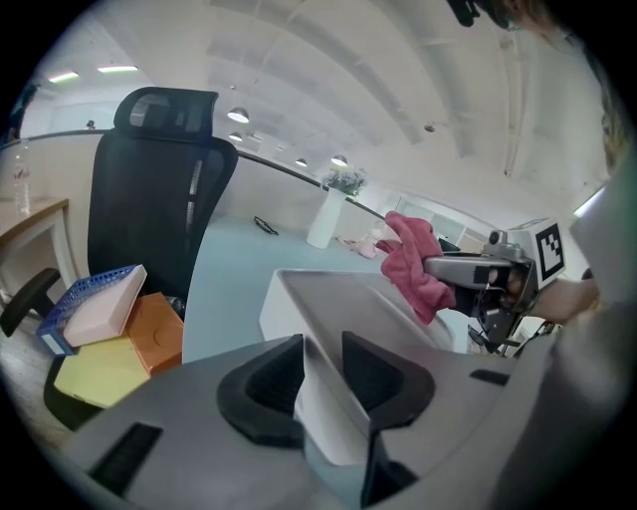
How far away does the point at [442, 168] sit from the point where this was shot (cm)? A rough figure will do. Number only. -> 260
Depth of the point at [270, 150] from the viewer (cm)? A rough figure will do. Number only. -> 448
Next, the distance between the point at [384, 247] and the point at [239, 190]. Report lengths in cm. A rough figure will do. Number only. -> 57
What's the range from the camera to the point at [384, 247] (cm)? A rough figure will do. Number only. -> 21
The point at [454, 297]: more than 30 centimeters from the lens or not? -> No.
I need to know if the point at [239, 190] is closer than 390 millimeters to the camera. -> No.
